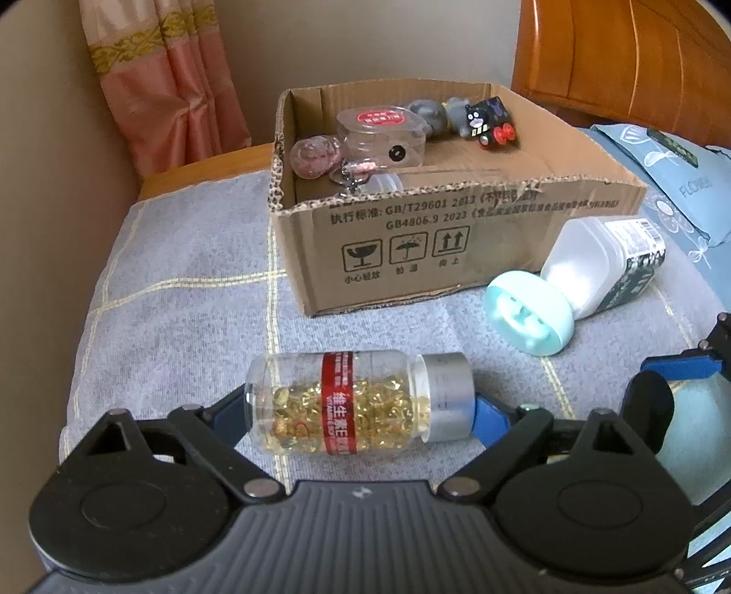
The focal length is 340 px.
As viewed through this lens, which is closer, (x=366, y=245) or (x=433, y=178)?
(x=366, y=245)

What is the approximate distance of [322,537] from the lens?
0.047 m

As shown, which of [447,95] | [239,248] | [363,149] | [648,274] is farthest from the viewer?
[447,95]

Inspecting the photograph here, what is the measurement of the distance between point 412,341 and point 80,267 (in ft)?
1.701

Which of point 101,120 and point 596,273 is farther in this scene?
point 101,120

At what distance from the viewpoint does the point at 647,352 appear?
172 millimetres

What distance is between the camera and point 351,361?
0.129m

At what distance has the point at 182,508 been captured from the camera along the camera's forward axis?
4.9 cm

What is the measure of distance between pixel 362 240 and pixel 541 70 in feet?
2.492

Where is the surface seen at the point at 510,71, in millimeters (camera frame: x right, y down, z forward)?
(416, -665, 717)

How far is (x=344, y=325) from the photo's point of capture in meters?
0.195

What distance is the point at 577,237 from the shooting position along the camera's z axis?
0.538ft

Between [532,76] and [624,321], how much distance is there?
0.693m

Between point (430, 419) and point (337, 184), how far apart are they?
19.6 cm

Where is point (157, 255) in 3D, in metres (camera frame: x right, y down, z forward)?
(-0.163, -0.042, 0.235)

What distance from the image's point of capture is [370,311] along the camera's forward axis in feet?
0.655

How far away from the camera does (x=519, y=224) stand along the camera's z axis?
172 mm

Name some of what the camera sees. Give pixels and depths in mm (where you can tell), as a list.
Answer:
- pink-and-gold curtain (160,81): 389 mm
- cardboard box (411,247): 170 mm
- clear capsule bottle (347,401)
- bed (183,283): 214 mm
- blue floral pillow (676,182)
- orange wooden headboard (617,55)
